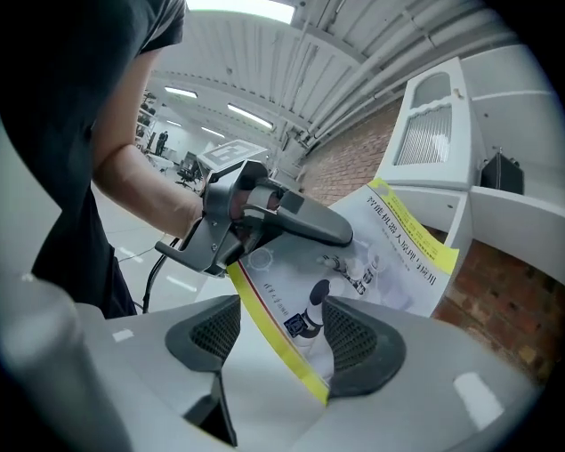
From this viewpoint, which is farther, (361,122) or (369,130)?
(361,122)

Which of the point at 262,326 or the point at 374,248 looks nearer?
the point at 262,326

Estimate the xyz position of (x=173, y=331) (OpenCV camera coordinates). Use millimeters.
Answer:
(-44, 42, 36)

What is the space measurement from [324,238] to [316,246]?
0.035ft

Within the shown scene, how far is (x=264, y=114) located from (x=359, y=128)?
2436mm

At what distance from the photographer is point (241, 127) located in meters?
3.51

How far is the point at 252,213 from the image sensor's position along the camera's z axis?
0.14 meters

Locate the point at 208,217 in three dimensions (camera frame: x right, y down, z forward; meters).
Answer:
(-0.073, -0.009, 0.124)

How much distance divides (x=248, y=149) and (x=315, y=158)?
296.0 centimetres

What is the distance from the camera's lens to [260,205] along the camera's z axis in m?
0.13

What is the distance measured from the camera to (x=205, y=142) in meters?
3.82

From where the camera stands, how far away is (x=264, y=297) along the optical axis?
0.11m

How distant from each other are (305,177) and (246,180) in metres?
2.81

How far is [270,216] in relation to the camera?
132 millimetres

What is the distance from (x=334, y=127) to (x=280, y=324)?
250.8 cm

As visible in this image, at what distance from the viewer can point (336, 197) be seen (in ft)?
4.06

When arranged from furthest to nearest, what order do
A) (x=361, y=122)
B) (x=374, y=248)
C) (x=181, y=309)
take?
1. (x=361, y=122)
2. (x=374, y=248)
3. (x=181, y=309)

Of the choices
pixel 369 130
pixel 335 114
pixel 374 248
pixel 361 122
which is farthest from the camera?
pixel 335 114

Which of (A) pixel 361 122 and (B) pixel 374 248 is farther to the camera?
(A) pixel 361 122

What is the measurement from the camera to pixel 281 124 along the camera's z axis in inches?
120.94

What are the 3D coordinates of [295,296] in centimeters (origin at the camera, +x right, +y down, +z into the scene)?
(1.2, 6.4, 11.4)

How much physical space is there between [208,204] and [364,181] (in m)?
1.13

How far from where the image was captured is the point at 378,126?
0.98 meters
